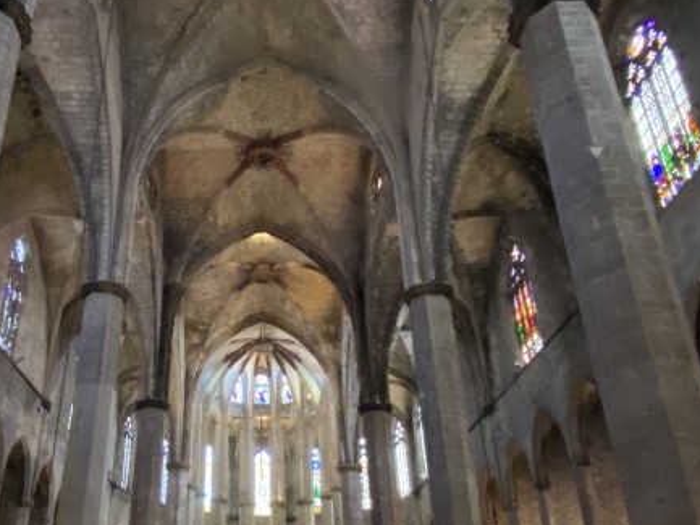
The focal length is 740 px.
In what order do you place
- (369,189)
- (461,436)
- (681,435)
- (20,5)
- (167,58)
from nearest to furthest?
1. (681,435)
2. (20,5)
3. (461,436)
4. (167,58)
5. (369,189)

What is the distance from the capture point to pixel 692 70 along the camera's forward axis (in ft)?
52.0

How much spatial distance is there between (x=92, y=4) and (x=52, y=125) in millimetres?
3275

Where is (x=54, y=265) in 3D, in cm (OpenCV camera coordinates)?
(-1056, 10, 2538)

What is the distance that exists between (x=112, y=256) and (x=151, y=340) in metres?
8.00

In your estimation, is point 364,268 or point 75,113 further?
point 364,268

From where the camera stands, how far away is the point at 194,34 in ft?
65.6

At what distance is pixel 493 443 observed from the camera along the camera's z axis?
84.1 feet

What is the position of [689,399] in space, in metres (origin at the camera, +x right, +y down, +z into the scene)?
(3.59, 1.49, 8.45)

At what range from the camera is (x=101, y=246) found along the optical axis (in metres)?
18.3

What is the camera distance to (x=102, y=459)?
16.3m

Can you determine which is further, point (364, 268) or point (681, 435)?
point (364, 268)

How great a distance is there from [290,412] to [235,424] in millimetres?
3466

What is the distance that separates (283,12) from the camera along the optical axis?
2043 cm

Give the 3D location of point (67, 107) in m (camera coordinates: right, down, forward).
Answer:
(-7.24, -3.98, 18.40)

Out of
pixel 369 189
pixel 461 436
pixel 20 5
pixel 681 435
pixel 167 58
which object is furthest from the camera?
pixel 369 189

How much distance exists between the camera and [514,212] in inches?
926

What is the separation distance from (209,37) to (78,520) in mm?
12960

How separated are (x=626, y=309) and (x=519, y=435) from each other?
1543 cm

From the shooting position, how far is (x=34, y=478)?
24160mm

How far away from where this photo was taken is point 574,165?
9.98 metres

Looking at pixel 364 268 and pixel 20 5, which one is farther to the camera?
pixel 364 268

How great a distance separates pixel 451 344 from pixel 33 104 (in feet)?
42.1
